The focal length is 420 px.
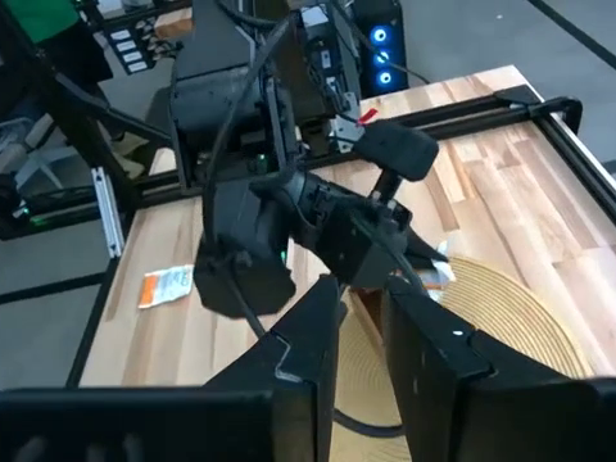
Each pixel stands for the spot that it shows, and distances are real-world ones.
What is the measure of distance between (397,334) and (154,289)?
61.0cm

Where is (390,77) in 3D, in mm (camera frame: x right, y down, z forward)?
(453, -837, 2247)

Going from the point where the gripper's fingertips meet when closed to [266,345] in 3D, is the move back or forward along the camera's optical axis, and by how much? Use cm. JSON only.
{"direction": "back", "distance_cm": 3.9}

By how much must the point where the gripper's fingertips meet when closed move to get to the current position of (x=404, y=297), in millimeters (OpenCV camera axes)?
(5, -3, -19)

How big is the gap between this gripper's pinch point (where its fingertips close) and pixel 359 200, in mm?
208

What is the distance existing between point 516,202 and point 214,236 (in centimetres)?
48.6

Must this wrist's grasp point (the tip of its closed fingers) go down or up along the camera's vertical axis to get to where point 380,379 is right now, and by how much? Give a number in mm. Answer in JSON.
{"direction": "down", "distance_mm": 148}

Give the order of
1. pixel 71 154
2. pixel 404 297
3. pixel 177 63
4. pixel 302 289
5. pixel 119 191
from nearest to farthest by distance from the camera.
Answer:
pixel 404 297, pixel 177 63, pixel 302 289, pixel 119 191, pixel 71 154

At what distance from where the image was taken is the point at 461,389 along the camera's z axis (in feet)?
0.192

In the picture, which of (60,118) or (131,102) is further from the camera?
(131,102)

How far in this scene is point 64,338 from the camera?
176.8cm

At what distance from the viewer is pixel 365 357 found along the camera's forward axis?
19.08 inches

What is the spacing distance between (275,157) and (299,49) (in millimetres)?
337

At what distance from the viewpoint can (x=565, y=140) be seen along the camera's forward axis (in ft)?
2.039

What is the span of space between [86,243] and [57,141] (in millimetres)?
1046

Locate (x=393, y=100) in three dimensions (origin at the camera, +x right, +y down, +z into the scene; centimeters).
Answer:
(17.0, -25.8, 81.7)

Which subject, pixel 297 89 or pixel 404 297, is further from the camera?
pixel 297 89

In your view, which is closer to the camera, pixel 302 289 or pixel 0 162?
pixel 302 289

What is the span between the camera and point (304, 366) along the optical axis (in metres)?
0.063

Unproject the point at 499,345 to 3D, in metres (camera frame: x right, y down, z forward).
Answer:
(0.032, 0.019, 0.067)

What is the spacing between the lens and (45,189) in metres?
2.515

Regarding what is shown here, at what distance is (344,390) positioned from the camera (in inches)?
18.29

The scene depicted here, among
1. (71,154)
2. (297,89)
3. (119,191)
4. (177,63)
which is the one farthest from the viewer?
(71,154)

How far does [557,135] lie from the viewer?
0.635 metres

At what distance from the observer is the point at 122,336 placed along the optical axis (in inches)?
23.54

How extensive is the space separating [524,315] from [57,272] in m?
2.170

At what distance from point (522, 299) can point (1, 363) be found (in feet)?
6.663
